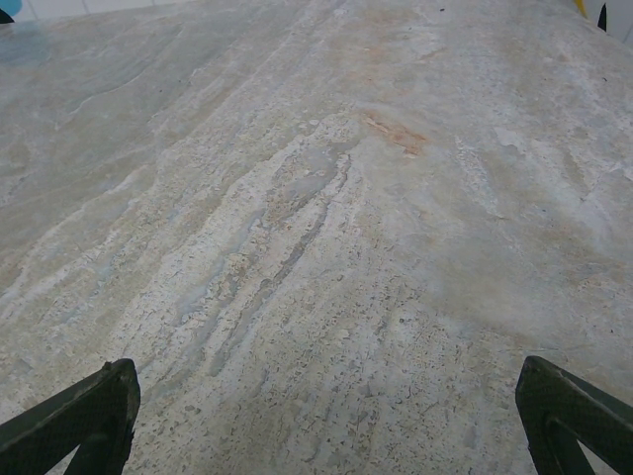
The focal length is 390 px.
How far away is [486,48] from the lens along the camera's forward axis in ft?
0.94

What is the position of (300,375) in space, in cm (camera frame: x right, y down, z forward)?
(-0.7, 4.7, 13.2)

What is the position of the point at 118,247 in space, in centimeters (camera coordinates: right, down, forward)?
(-9.4, 0.5, 18.0)

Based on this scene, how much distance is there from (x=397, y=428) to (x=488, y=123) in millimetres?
178

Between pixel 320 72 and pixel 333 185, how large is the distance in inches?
5.01

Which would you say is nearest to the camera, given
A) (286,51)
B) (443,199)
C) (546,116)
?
(443,199)

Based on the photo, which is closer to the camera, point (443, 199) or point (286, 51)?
point (443, 199)

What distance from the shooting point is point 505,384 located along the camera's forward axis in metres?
0.12

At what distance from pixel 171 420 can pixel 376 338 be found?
74mm

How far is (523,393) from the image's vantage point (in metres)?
0.09

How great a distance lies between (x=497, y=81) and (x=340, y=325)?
0.674ft

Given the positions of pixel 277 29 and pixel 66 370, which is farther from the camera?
pixel 277 29

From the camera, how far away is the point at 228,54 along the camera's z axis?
0.32m

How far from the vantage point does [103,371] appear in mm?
83

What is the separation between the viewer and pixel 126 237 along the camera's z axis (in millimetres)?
184

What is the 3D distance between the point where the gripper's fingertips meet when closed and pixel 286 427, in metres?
0.04

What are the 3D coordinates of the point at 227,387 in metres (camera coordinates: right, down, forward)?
(-0.031, 0.051, 0.131)

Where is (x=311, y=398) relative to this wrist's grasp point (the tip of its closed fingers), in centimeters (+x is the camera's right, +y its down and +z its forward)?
(-0.5, 1.8, 3.2)

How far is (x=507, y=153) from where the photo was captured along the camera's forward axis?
0.664 feet

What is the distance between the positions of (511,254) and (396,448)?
0.09 m

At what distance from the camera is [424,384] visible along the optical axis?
0.13 metres

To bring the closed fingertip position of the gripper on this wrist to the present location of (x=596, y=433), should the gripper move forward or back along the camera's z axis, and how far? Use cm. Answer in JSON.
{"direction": "back", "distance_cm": 2.7}

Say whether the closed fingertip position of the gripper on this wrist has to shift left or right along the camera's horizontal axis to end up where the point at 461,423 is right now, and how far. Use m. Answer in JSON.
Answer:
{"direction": "right", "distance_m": 0.041}

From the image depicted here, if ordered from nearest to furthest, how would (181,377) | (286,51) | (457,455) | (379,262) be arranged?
(457,455), (181,377), (379,262), (286,51)

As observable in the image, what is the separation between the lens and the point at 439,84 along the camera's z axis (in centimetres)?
25.6

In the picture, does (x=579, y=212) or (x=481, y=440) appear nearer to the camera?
(x=481, y=440)

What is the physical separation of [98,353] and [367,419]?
10.1cm
